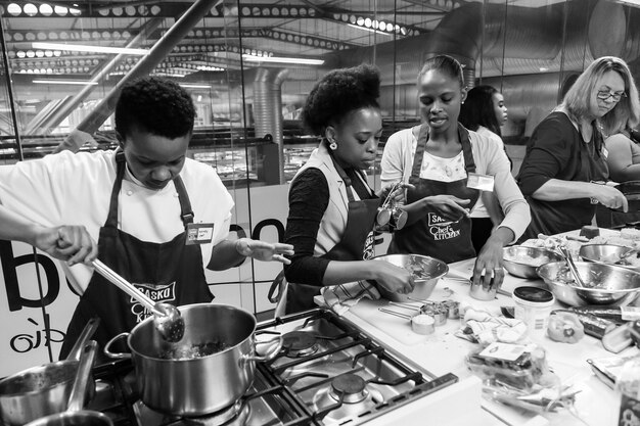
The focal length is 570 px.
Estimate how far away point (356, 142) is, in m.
1.719
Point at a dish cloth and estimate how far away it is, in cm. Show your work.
Location: (491, 328)
Opposite edges: (462, 326), (526, 332)
Size in the image = sqrt((526 - 462)^2 + (332 - 326)^2) = 64 px
True size ≈ 15.9 cm
Distance from the camera = focal length * true size / size in the image = 570 * 15.9 / 64 = 141.6 cm
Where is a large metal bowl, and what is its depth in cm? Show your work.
Location: (419, 272)
Opposite edges: (378, 286), (448, 271)
Size in the image = sqrt((448 - 378)^2 + (286 - 271)^2) = 72 px
True size ≈ 21.8 cm
Distance from the camera = focal length * true size / size in the image = 570 * 21.8 / 72 = 172.6 cm
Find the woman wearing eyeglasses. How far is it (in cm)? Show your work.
Location: (579, 150)
Opposite edges: (536, 236), (618, 58)
Size in the image = sqrt((618 - 536)^2 + (236 - 58)^2) = 196 px
True size ≈ 83.8 cm
Distance from the camera = focal length * true size / size in the image = 570 * 83.8 / 196 = 243.7 cm
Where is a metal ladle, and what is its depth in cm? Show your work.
Location: (158, 309)
Opposite edges: (93, 261), (183, 335)
Size in the image = sqrt((183 - 93)^2 + (335 - 261)^2) = 117 px
True size ≈ 25.5 cm
Distance from the camera = focal length * true size / size in the image = 570 * 25.5 / 117 = 124.2 cm
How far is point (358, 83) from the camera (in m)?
1.712
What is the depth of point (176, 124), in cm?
139.7
